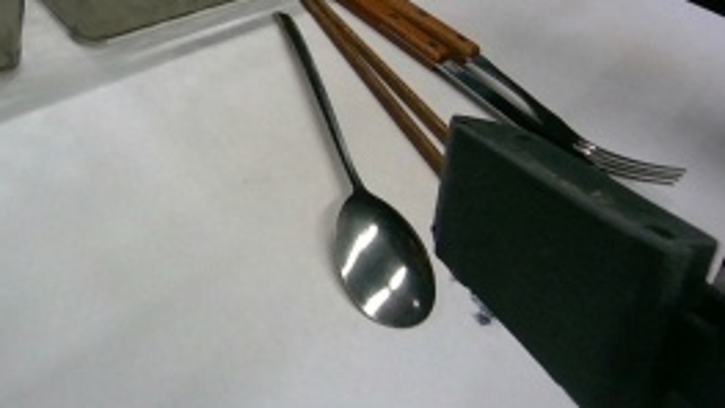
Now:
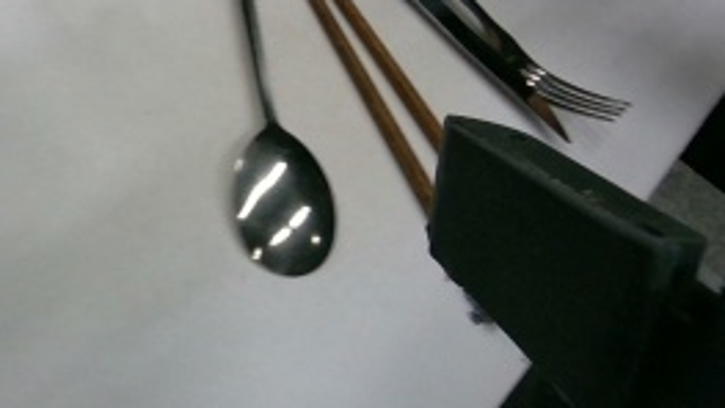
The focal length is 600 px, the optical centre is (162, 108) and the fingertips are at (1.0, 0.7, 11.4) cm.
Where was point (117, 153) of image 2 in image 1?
[222, 216]
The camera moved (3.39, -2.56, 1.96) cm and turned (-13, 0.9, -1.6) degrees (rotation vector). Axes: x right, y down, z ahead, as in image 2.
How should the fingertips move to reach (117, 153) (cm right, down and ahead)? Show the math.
Match in image 1: (222, 216)
Lens distortion: small
Corrected for the turn = (222, 216) rotated by (13, -0.9, 1.6) degrees = (211, 80)
Parallax in x = 211 − 117 = 94 px
Pixels from centre = 211 − 162 = 49 px
Depth = (focal length × move right − pixels from centre × move ahead) ÷ parallax = (600 × 3.39 − 49 × 1.96) ÷ 94 = (2034 − 96.04) ÷ 94 = 1937.96 ÷ 94 = 20.6 cm
Right of the camera = (x − centre x) × depth ÷ focal length = (117 − 162) × 20.6 ÷ 600 = -1.5 cm
Down from the camera = (y − centre y) × depth ÷ focal length = (153 − 108) × 20.6 ÷ 600 = 1.5 cm
Offset = (right, down, depth) − fingertips = (-1.5, 1.5, 20.6) − (1.0, 0.7, 11.4) = (-2.5, 0.8, 9.2) cm
Between the fingers? no
